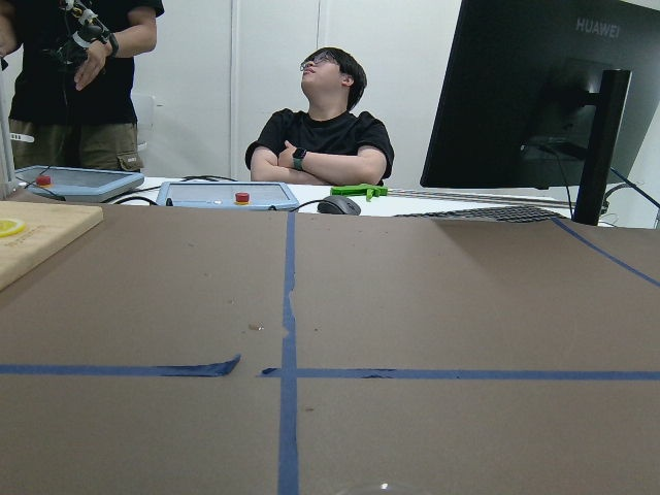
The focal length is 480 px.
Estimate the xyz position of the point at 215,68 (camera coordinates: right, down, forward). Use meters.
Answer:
(-0.577, -0.881, 2.367)

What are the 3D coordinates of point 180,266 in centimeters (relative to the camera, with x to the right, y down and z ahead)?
(-14.8, 2.0, 47.1)

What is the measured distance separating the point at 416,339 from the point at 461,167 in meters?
0.461

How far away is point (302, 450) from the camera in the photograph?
250 millimetres

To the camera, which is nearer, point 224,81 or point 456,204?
point 456,204

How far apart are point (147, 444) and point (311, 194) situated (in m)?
1.028

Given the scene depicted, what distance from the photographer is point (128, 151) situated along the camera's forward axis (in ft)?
5.358

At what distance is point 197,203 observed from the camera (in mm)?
966

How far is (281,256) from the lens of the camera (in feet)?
1.706

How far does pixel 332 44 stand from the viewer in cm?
238.4

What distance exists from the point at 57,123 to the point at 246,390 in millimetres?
1526

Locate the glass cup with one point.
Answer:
(383, 489)

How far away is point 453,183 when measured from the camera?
76.7 cm

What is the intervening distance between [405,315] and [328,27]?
225.9 centimetres

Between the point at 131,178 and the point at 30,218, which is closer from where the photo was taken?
the point at 30,218

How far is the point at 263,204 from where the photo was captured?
99.7 centimetres

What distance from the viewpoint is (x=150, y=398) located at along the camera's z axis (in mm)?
280

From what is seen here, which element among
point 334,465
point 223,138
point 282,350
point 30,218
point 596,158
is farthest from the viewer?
point 223,138
